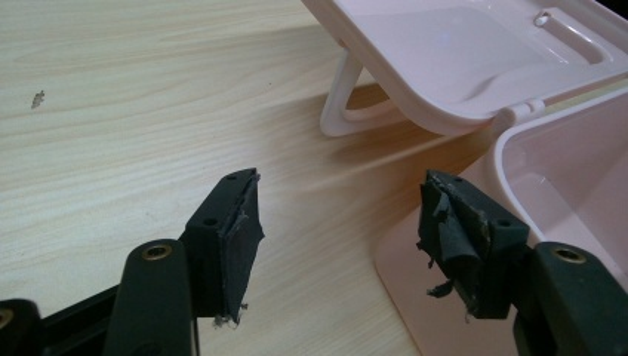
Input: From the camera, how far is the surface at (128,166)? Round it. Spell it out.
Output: eight inches
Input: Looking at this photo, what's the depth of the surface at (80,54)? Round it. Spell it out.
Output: ten inches
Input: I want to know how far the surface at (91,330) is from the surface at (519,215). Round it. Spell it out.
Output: four inches
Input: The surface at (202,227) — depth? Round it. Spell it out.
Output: three inches
